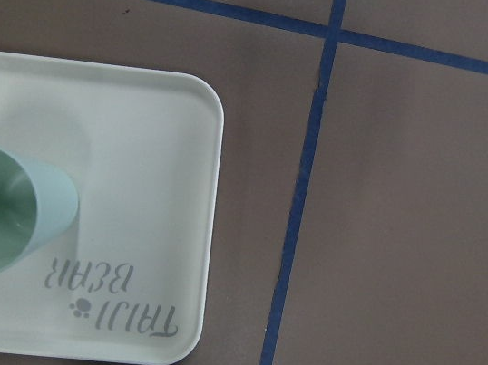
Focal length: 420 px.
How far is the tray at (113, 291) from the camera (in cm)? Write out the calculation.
Actual size ≈ 22.6 cm
Opposite edges: (77, 358), (103, 64)
Size in pixels = √((103 - 77)² + (358 - 64)²) = 295 px
Distance from the camera = focal length · actual size / size in pixels = 420 · 22.6 / 295 = 32.2 cm
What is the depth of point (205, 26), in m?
0.324
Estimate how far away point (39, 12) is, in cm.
31.5
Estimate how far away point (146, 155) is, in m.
0.324
